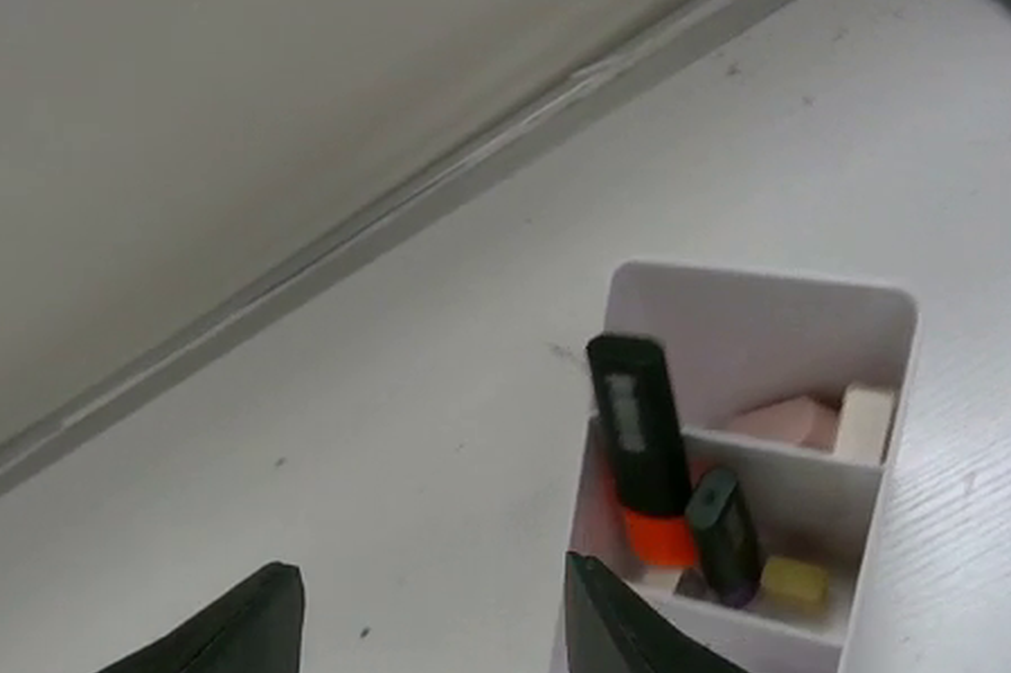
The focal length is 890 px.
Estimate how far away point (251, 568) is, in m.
0.47
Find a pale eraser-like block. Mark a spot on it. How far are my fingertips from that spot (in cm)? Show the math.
Where the fingertips would meet: pixel (432, 578), depth ≈ 14.9 cm
Pale eraser-like block: pixel (868, 413), depth ≈ 27.8 cm
Ahead = object depth - fingertip depth = 27.8 - 14.9 = 12.9 cm
Right of the fingertips ≈ 13.2 cm
Down from the fingertips ≈ -3.5 cm
Distance = sqrt(ahead^2 + right^2 + down^2) = sqrt(12.9^2 + 13.2^2 + (-3.5)^2) = 18.8 cm
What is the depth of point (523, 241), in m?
0.48
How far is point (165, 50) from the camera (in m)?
0.40
